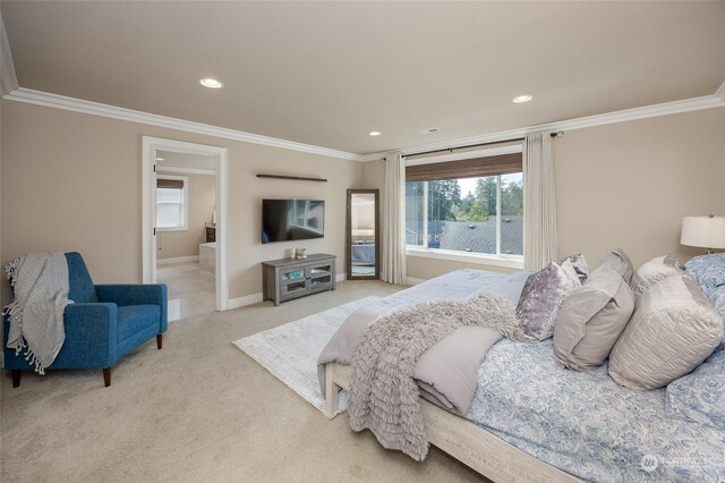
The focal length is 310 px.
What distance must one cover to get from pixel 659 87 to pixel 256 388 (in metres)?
4.26

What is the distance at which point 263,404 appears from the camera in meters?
2.18

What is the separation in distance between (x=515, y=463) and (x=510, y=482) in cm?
10

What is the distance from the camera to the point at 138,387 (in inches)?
93.0

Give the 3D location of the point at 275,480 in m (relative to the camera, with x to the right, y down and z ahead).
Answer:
(-0.44, 1.21, 1.57)

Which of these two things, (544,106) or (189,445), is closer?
(189,445)

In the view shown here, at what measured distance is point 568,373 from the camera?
4.41 feet

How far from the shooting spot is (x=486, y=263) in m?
4.65

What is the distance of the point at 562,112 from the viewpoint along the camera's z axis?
3408 mm

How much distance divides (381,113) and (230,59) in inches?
66.3

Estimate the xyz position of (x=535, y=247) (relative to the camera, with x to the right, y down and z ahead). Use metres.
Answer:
(2.24, 0.08, 4.00)

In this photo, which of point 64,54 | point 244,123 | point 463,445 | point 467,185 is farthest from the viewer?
point 467,185

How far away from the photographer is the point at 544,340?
5.38 ft

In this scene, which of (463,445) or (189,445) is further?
(189,445)

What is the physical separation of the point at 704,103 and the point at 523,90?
6.19 feet

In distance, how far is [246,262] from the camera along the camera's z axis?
4500mm

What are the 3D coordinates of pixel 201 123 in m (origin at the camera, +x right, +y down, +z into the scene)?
(-1.98, -1.45, 3.79)

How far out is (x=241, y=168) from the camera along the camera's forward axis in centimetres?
434

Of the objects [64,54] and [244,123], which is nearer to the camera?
[64,54]

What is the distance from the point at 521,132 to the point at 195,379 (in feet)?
15.1

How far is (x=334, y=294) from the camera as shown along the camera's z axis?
497 cm

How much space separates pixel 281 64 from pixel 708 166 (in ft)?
13.5

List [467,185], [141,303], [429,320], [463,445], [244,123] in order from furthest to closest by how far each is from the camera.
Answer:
1. [467,185]
2. [244,123]
3. [141,303]
4. [429,320]
5. [463,445]
